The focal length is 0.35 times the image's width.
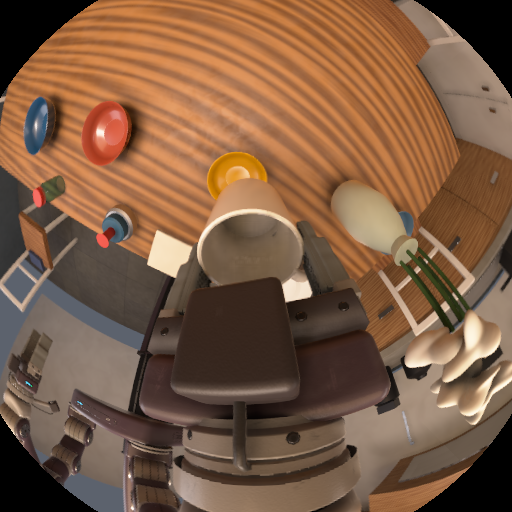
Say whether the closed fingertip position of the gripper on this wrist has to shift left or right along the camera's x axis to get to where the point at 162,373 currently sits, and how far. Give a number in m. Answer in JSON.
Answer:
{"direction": "left", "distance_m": 0.033}

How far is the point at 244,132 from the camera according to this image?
0.31 meters

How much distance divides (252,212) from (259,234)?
0.10 metres

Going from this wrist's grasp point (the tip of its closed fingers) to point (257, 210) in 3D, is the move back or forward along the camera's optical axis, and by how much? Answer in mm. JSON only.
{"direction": "back", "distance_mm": 54}

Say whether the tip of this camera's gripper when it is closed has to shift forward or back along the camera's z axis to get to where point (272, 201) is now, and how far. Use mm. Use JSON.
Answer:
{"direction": "back", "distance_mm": 35}

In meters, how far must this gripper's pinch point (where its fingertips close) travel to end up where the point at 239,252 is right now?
0.03

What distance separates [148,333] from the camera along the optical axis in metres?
0.74

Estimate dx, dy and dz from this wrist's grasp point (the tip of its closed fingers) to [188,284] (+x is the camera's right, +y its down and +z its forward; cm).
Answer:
(-4.0, 2.9, -4.8)

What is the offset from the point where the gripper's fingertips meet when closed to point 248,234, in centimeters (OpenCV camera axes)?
(-0.5, -1.4, 4.9)

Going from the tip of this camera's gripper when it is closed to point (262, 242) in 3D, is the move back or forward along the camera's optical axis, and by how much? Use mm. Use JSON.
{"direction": "forward", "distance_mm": 38}

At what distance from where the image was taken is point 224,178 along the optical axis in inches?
14.28

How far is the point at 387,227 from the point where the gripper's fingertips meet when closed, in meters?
0.23

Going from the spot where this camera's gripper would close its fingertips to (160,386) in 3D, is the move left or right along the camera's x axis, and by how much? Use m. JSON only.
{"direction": "left", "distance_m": 0.033}

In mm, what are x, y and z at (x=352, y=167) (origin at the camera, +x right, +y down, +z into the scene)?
(231, -212, 356)

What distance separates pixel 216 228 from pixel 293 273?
0.287 feet

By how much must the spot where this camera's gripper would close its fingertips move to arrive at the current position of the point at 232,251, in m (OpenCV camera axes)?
(-0.020, 0.006, 0.023)

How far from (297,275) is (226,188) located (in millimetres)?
103

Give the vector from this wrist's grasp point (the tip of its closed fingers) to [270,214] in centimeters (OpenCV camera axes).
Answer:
(1.2, -1.4, -5.3)

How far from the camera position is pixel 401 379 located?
125.0 centimetres

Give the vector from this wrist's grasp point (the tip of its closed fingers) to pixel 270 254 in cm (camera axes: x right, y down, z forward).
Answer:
(1.7, 0.9, 1.8)
